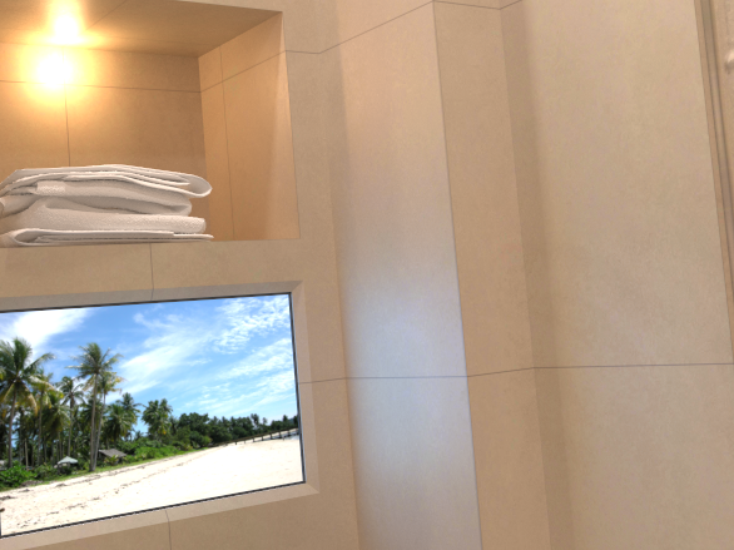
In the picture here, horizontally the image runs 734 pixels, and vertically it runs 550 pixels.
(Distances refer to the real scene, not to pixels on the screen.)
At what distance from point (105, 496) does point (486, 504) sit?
2.09 feet

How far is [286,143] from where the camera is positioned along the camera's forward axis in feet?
7.07

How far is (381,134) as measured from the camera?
2.02 m

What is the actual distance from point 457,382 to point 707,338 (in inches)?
17.2

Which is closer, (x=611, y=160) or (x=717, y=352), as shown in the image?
(x=717, y=352)

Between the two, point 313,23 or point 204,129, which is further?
point 204,129

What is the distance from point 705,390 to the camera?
1628 millimetres

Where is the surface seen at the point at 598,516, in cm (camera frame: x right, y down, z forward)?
(38, 40, 182)

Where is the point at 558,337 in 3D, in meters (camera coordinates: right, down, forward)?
(0.32, 0.11, 1.88)

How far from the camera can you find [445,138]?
6.13 ft

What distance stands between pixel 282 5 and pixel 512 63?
494 millimetres

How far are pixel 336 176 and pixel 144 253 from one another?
42 cm

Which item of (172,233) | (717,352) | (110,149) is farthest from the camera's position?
(110,149)

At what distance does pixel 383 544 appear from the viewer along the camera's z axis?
2.08 meters

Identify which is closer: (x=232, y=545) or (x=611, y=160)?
(x=611, y=160)

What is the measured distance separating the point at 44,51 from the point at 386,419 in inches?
40.1

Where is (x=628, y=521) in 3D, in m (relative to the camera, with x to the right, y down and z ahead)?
(0.42, 0.39, 1.77)

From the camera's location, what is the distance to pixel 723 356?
1599mm

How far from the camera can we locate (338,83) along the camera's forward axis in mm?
2131

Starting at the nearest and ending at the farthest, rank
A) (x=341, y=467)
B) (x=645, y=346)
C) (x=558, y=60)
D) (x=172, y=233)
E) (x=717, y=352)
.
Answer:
(x=717, y=352), (x=645, y=346), (x=558, y=60), (x=172, y=233), (x=341, y=467)

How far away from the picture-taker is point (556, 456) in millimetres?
1897

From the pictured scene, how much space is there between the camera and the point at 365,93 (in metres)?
2.06

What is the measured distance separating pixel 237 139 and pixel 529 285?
74 cm
